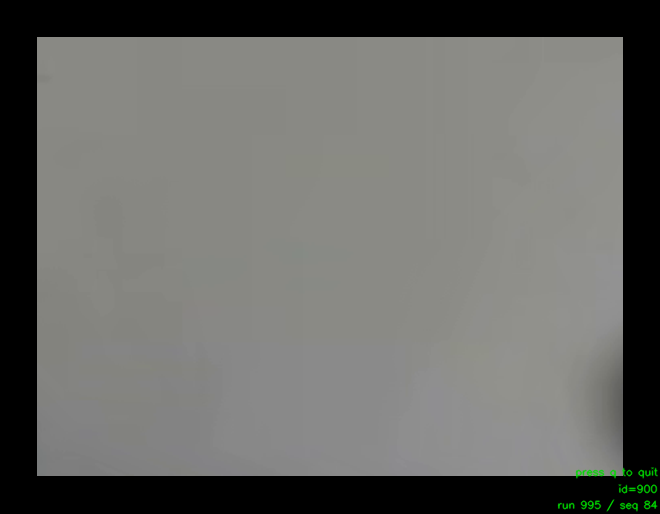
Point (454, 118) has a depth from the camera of 14.8 in.
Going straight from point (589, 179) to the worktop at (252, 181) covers 4.9 in.
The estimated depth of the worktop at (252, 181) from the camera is 14.4 in.
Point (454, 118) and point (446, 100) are 0.3 in apart.
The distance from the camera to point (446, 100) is 14.9 in.
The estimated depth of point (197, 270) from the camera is 13.8 in.
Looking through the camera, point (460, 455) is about 12.5 in away.
